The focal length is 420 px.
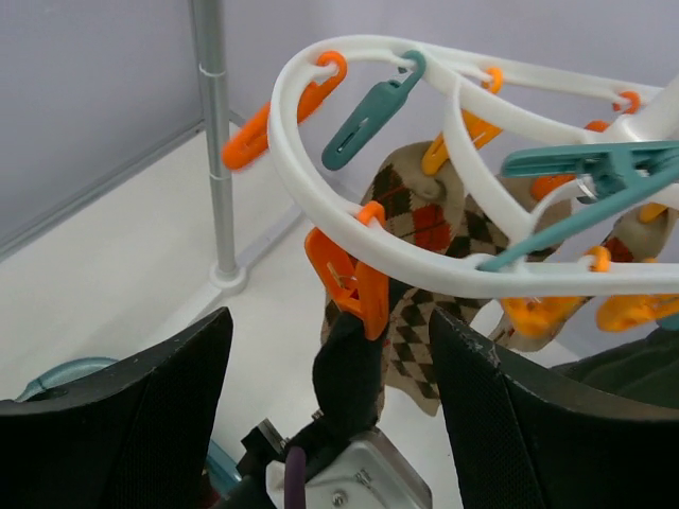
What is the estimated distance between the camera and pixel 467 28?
0.492 meters

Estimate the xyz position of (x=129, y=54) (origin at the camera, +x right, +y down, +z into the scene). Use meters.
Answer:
(-0.338, -0.328, 0.662)

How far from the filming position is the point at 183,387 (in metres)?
0.103

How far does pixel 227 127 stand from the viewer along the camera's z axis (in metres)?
0.387

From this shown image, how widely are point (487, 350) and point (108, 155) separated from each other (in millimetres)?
817

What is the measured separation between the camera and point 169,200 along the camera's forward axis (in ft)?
2.351

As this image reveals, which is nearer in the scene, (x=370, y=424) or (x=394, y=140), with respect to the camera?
(x=370, y=424)

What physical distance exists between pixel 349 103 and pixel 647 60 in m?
0.397

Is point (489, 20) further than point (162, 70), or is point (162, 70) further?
point (162, 70)

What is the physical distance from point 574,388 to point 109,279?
0.669 metres

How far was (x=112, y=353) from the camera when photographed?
1.860 feet

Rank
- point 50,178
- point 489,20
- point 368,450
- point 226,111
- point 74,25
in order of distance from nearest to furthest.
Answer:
point 368,450
point 226,111
point 489,20
point 74,25
point 50,178

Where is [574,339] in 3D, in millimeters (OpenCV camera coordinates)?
(400, 139, 700)

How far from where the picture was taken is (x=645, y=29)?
0.396 metres

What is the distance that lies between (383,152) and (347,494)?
61.2 cm

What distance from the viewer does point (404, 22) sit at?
0.534 meters

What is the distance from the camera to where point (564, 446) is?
0.062 meters
